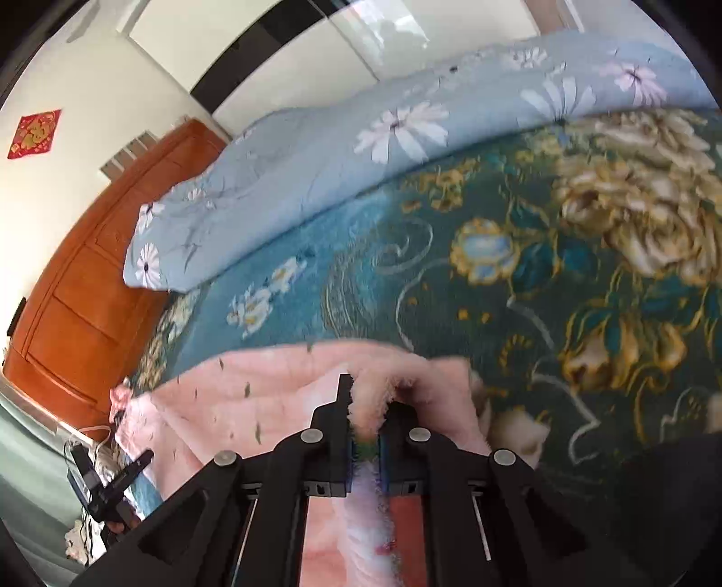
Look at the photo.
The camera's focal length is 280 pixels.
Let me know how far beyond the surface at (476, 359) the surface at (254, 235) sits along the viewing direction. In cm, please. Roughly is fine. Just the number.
40
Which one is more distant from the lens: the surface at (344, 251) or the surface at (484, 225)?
surface at (344, 251)
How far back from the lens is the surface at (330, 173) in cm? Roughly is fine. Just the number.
45
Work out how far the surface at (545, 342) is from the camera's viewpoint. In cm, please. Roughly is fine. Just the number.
16
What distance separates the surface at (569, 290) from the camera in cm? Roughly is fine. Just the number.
16
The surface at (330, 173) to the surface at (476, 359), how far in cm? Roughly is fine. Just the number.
41
